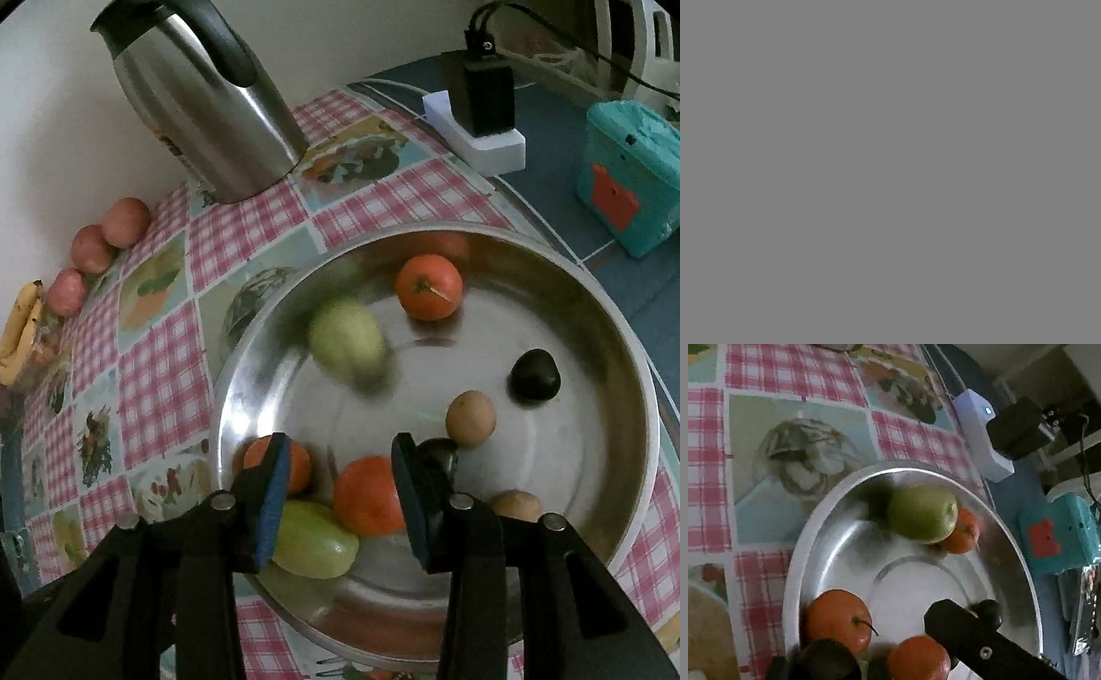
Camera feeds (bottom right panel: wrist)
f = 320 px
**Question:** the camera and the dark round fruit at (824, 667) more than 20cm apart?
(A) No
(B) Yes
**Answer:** (A)

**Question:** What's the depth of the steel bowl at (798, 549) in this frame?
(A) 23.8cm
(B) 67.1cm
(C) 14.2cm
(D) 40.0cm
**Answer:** (C)

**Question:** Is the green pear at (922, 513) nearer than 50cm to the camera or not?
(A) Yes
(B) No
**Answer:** (A)

